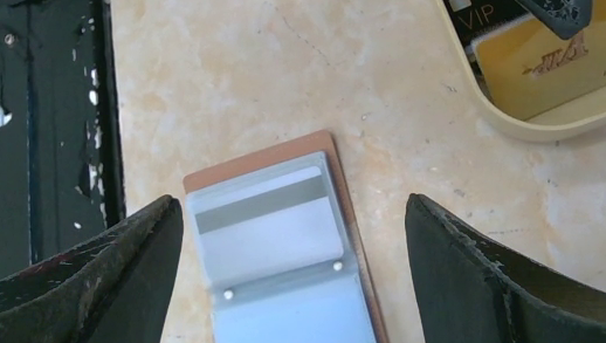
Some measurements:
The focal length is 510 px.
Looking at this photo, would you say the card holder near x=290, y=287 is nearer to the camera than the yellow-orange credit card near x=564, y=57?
no

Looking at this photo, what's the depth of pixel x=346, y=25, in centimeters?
~31.9 cm

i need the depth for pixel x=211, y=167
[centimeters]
~33.2 cm

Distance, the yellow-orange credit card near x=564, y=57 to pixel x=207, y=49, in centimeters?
~22.5 cm

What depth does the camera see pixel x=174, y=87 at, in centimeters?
~35.6 cm

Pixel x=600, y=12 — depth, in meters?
~0.242 m

